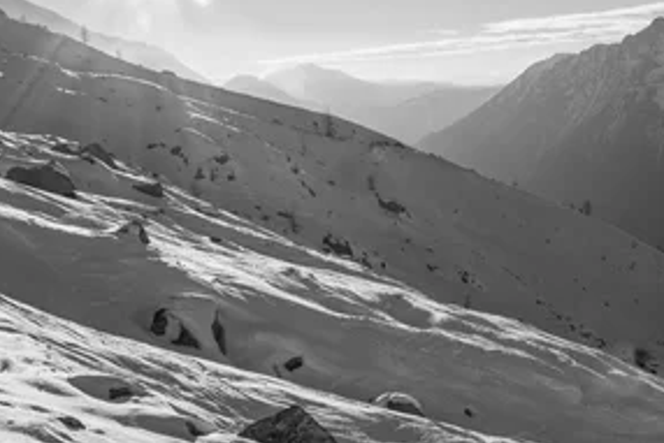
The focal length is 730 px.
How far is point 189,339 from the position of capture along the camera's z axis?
17.2 meters

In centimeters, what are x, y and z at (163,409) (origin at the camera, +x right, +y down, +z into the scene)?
(-243, 275, 1148)

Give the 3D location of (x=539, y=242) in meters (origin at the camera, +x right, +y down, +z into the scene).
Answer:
(17.00, 1.71, 58.44)

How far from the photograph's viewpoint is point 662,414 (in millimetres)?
20721

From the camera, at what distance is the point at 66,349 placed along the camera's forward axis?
13524 millimetres

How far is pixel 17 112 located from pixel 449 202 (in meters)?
32.4

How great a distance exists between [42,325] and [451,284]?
3056 centimetres

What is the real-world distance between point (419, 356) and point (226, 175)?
2527cm

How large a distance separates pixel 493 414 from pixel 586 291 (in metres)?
37.3

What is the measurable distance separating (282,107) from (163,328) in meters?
54.5

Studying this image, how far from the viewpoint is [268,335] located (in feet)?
61.7

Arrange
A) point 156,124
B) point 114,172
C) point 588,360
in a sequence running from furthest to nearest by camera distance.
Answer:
point 156,124 > point 114,172 > point 588,360

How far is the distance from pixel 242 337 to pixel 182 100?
36.5 meters

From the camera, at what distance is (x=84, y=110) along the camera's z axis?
44828 millimetres

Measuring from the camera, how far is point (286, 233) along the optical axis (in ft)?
123

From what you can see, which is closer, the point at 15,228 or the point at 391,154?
the point at 15,228

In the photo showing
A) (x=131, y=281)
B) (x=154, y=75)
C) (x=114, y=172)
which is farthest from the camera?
(x=154, y=75)

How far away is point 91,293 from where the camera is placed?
1803cm

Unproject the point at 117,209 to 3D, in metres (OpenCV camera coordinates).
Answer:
(-7.18, -0.46, 25.96)

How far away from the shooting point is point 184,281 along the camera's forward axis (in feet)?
63.9

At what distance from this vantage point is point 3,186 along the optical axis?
73.3 ft

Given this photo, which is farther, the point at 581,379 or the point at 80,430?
the point at 581,379

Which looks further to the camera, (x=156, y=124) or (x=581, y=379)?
(x=156, y=124)
